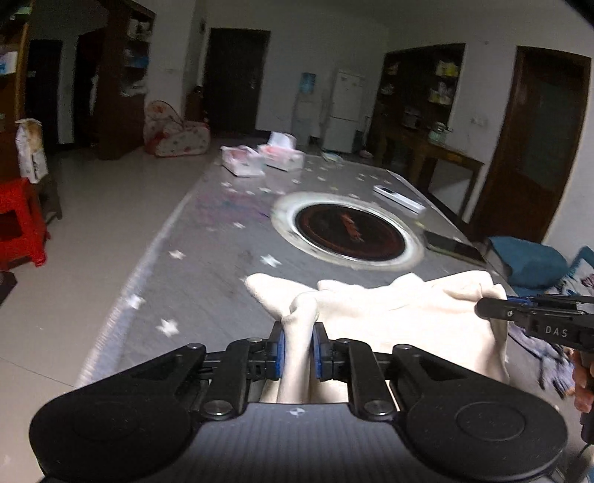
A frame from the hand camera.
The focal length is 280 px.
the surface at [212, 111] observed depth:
4.05 m
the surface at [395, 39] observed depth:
3.36 m
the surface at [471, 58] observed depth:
1.92 m
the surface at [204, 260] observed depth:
0.38 m
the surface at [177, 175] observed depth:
2.51 m
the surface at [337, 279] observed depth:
0.40 m
